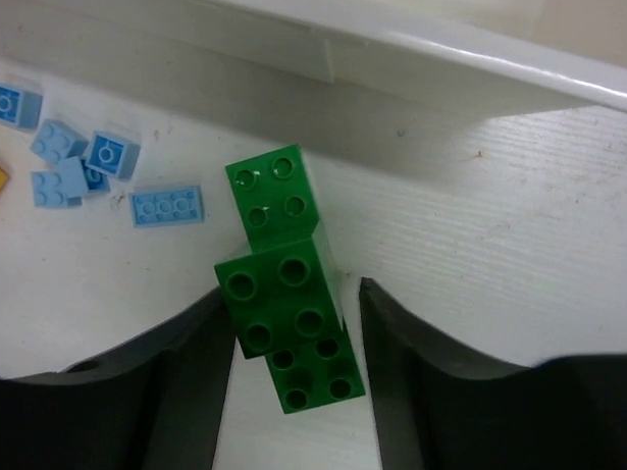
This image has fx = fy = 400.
**From the camera, how far is pixel column 589, row 113?**
16 centimeters

**Tell me the distance from the viewpoint to pixel column 613, row 99.**
7 centimeters

**So how far away from us is pixel column 281, row 456 in this picture?**
19 centimeters

**Camera distance of pixel column 27, row 306?**
19 centimeters

**Let me check the distance from pixel column 206, row 42 to pixel column 589, row 113.**
15 centimeters

**Of pixel column 206, row 42 and pixel column 295, row 420, which one is farther from the camera?**
pixel column 295, row 420

**What depth would a depth sensor at the camera report for pixel column 448, row 371?**
7 centimeters

